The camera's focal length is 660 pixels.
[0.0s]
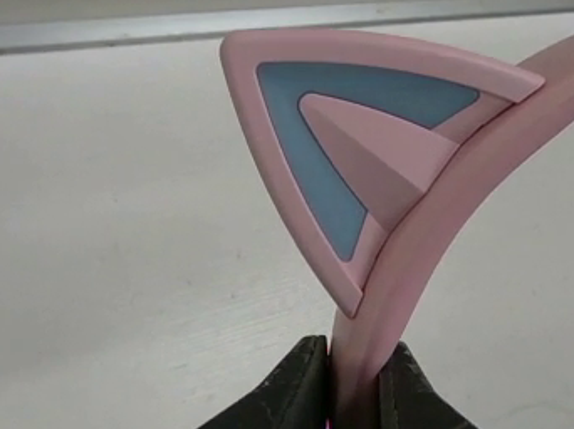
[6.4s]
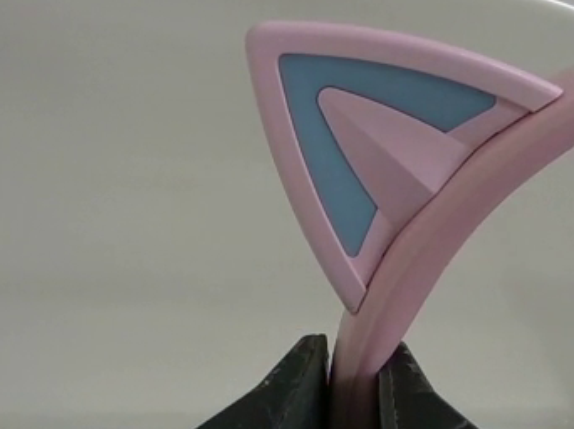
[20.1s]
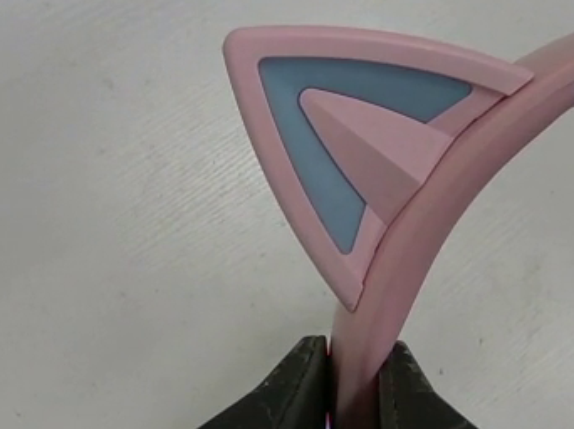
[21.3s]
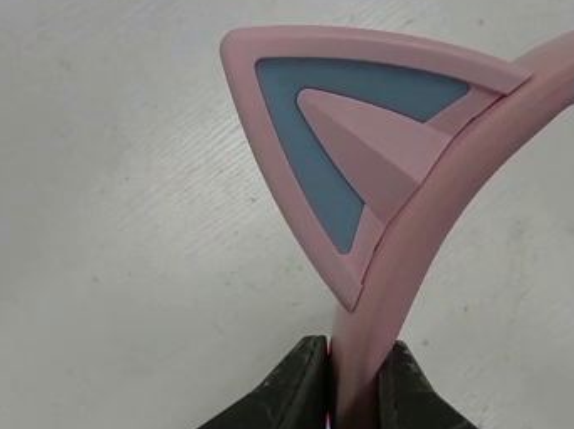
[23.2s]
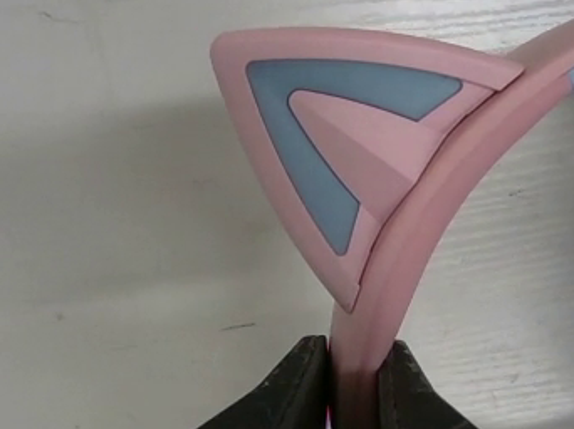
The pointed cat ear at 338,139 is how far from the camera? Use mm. About 113 millimeters.
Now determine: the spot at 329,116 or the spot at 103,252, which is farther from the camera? The spot at 103,252.
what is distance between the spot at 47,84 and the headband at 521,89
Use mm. About 131 millimeters.
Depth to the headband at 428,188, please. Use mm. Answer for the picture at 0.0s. About 115 millimeters.
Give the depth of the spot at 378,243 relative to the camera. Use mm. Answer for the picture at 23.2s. About 117 millimeters.
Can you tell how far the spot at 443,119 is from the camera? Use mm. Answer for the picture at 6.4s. About 112 millimeters.
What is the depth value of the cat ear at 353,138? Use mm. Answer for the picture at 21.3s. About 114 millimeters.
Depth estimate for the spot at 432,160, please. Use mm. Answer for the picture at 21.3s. About 115 millimeters.
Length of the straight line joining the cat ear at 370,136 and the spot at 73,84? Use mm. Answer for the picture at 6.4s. About 342 millimeters.
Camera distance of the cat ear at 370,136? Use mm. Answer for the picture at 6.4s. About 114 millimeters.
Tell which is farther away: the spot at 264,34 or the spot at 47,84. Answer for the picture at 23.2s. The spot at 47,84.
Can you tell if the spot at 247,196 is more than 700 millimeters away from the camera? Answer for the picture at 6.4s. No.
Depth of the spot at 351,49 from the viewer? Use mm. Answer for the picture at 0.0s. About 111 millimeters.
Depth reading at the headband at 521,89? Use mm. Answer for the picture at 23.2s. About 110 millimeters.
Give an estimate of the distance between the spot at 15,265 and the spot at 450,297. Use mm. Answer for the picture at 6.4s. About 368 millimeters.
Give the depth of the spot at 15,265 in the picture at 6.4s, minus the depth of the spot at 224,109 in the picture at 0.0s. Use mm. -85 millimeters.
